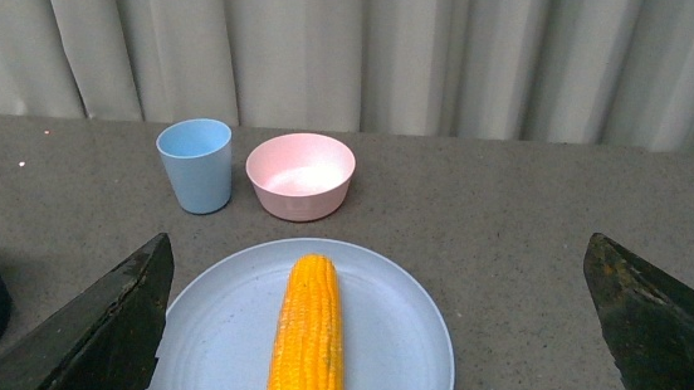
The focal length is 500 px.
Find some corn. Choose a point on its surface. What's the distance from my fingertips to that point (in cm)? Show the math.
Where the fingertips would meet: pixel (366, 245), depth ≈ 10.0 cm
Corn: pixel (306, 345), depth ≈ 34.7 cm
Forward = object depth − fingertip depth = 34.7 − 10.0 = 24.7 cm
Right of the fingertips ≈ -2.3 cm
Down from the fingertips ≈ 12.5 cm
Straight-line distance = √(forward² + right² + down²) = √(24.7² + (-2.3)² + 12.5²) = 27.8 cm
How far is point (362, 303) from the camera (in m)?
0.431
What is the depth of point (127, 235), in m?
0.521
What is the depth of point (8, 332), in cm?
42.1
